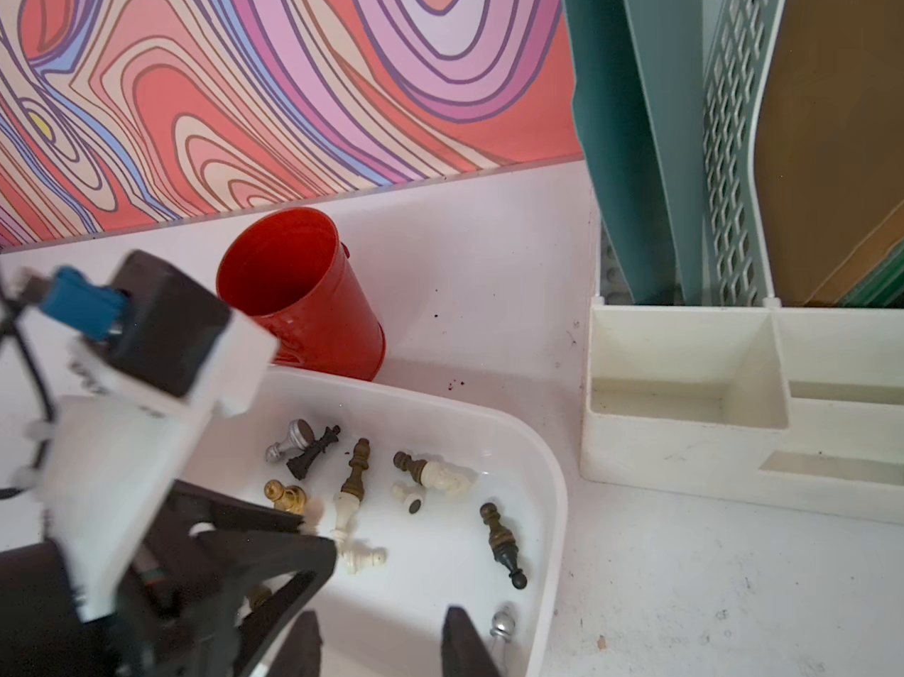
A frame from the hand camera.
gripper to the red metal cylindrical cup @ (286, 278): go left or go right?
Left.
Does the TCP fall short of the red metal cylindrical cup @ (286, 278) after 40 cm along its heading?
No.
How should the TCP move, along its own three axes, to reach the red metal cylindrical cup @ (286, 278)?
8.4 cm to the left; 3.3 cm down; 32.2 cm forward.
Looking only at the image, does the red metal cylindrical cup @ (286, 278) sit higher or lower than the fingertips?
Higher.
